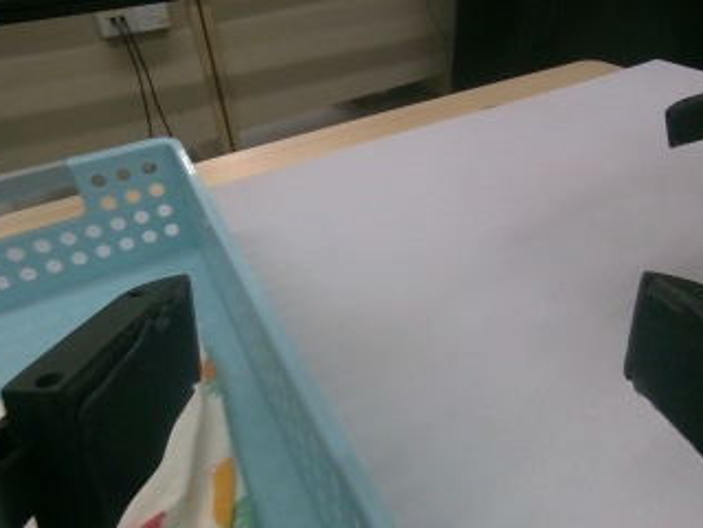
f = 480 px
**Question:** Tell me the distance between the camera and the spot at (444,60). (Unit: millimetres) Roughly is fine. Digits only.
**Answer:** 1850

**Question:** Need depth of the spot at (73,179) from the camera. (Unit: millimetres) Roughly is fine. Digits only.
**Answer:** 291

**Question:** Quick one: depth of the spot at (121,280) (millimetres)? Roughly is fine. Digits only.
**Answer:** 325

